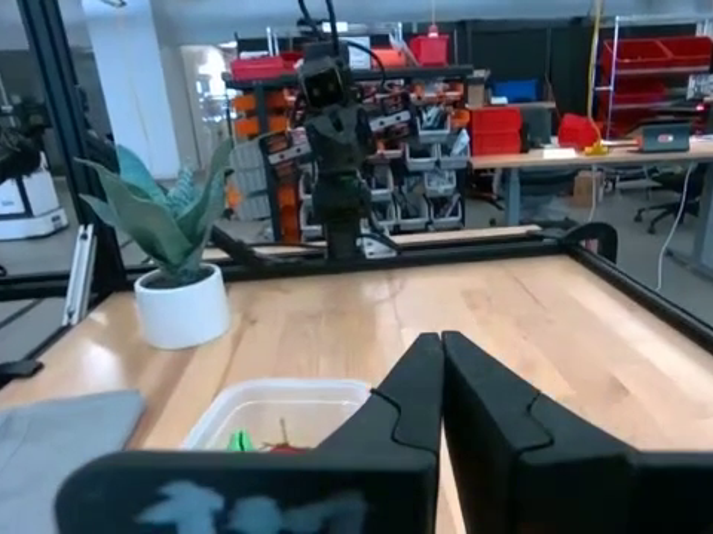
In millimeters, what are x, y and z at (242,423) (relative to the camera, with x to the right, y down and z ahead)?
(-86, 119, 371)

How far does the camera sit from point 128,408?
1.429ft

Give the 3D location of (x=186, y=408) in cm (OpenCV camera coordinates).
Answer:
(-15.6, 13.1, 45.4)

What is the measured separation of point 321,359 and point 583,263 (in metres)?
0.442

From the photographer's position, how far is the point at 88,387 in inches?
19.78

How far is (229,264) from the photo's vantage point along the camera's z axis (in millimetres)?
784

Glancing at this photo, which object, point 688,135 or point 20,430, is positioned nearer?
point 20,430

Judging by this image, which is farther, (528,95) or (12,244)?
(12,244)

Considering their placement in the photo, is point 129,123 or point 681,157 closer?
point 681,157

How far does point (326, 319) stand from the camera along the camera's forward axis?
60.9 centimetres

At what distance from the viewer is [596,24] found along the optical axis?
3.413 m

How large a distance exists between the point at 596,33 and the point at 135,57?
12.838 ft

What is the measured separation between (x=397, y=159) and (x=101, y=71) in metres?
3.529

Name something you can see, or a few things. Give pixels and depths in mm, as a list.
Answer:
- plant pot (181, 303): 550 mm

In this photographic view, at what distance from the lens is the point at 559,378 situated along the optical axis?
44.0 cm

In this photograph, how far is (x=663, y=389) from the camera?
1.336ft

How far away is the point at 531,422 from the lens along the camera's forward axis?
62 millimetres

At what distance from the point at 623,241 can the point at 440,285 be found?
3.054 metres
